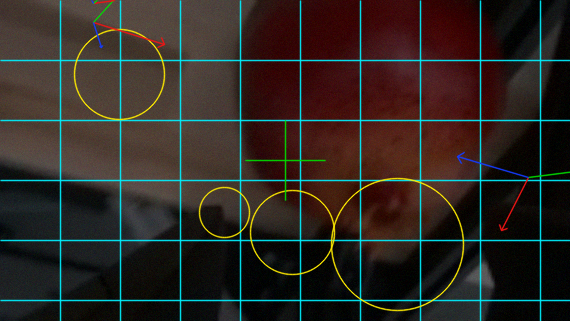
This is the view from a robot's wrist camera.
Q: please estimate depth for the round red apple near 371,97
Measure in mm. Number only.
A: 133
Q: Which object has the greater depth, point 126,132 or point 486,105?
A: point 126,132
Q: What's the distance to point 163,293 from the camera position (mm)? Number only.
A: 69
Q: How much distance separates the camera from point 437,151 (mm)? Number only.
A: 138
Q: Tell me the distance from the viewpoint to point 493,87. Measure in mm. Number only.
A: 143
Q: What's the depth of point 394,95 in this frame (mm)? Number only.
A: 133
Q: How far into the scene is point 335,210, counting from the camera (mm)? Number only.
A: 147
